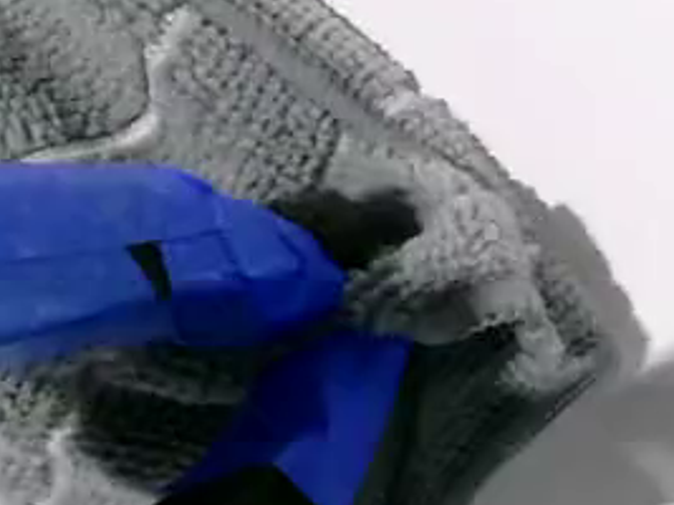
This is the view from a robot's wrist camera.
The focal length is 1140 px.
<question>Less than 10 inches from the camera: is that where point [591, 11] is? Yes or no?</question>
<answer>Yes.</answer>
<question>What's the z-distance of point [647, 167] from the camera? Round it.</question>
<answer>6 inches.</answer>
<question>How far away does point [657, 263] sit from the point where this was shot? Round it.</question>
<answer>6 inches.</answer>
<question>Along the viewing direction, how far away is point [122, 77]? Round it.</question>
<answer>6 inches.</answer>
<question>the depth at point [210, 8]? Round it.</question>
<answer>6 inches.</answer>
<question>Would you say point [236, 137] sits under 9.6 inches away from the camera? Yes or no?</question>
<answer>Yes.</answer>
